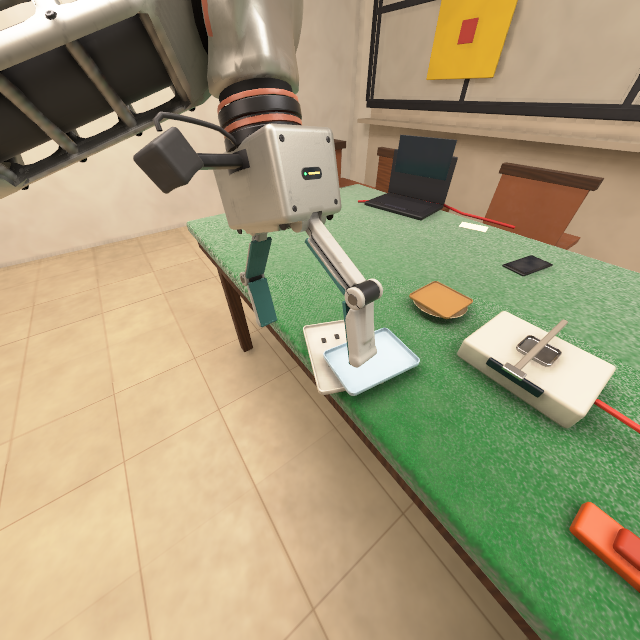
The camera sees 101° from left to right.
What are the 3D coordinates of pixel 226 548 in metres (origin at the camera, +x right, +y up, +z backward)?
(-0.315, -0.770, -0.880)

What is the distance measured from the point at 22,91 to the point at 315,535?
1.167m

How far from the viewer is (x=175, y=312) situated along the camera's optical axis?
5.977 ft

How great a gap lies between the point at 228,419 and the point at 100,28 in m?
1.291

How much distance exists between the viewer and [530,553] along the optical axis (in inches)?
12.29

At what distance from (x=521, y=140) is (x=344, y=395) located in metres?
2.907

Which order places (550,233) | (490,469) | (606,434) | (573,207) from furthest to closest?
(550,233) → (573,207) → (606,434) → (490,469)

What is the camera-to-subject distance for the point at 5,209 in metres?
2.139

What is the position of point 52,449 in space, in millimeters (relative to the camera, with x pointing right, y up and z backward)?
(-1155, -559, -1128)

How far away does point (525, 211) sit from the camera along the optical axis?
1439 millimetres

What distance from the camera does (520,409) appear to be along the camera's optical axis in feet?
1.484

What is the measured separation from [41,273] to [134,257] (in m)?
0.704

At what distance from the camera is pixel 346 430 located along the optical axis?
1182 mm

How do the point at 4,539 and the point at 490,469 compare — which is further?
the point at 4,539

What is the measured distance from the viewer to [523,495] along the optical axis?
14.05 inches

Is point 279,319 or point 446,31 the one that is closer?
point 279,319

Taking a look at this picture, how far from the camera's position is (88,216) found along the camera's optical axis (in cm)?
245.9

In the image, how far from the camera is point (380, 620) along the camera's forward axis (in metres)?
0.759

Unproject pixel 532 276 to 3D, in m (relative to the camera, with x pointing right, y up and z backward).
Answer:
(0.628, 0.129, -0.772)

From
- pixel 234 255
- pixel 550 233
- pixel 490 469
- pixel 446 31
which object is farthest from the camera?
pixel 446 31

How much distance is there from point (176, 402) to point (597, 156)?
3223mm

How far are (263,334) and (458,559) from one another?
1331 millimetres

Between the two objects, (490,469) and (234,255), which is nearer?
(490,469)
